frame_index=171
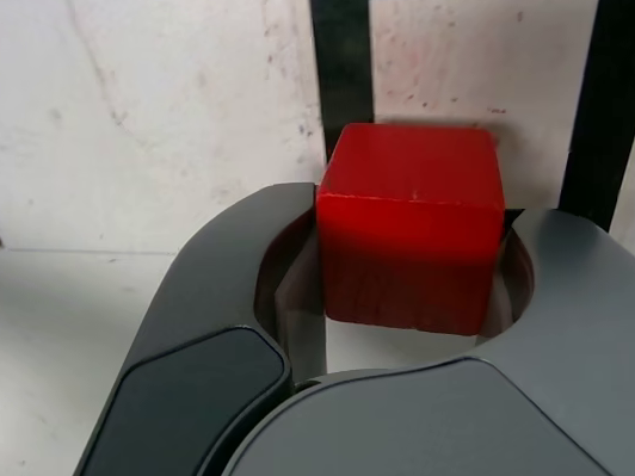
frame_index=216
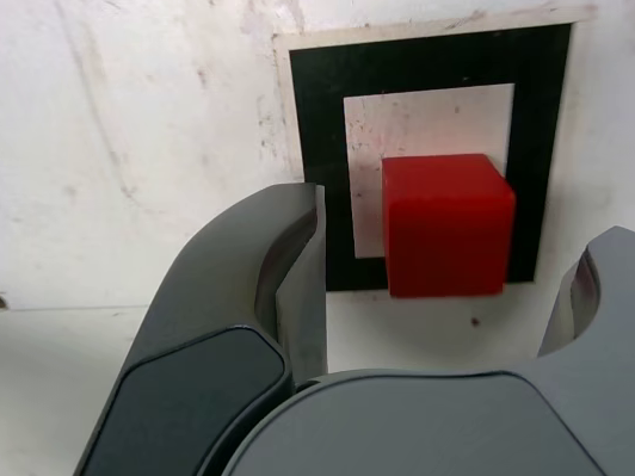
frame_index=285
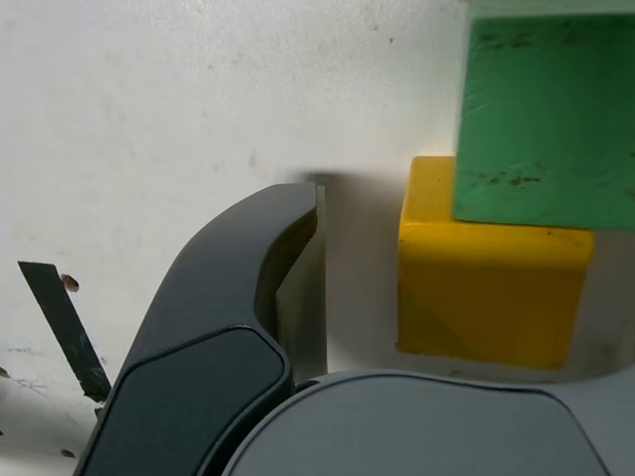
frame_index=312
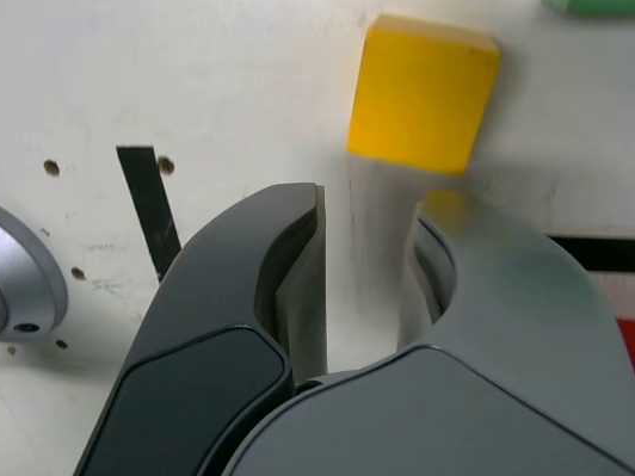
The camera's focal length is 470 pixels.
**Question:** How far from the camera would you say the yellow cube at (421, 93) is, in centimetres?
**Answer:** That's 14.5 cm.

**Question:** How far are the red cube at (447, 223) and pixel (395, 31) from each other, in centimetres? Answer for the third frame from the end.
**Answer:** About 7.0 cm.

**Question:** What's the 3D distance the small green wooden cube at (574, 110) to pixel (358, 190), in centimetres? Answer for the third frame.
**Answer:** Roughly 7.3 cm.

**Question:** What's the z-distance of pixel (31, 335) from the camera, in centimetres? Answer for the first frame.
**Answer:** 25.9 cm or so.

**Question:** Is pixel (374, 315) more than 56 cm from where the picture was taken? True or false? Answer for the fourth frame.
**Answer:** False.

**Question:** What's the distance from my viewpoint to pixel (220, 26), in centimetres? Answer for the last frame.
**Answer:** 18.4 cm or so.

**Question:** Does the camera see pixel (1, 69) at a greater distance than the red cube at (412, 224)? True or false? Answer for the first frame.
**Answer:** True.

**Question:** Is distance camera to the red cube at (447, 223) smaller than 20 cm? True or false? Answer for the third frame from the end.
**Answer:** True.

